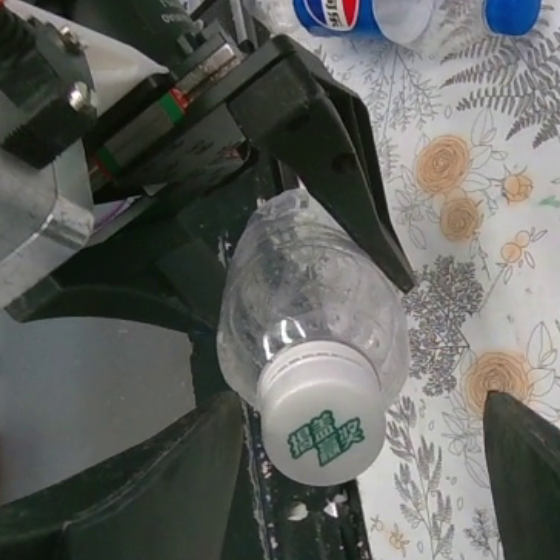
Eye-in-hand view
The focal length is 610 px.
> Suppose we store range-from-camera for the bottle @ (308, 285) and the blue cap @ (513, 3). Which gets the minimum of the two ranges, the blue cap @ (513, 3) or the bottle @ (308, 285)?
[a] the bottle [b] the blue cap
a
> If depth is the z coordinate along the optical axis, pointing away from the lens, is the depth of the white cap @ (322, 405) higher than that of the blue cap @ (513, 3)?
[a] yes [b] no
b
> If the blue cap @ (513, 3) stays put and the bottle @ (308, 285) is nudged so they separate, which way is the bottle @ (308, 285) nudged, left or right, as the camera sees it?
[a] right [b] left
b
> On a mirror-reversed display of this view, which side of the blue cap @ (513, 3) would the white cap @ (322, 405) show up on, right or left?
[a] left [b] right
b
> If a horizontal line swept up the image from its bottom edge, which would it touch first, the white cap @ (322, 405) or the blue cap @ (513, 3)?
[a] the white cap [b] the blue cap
a
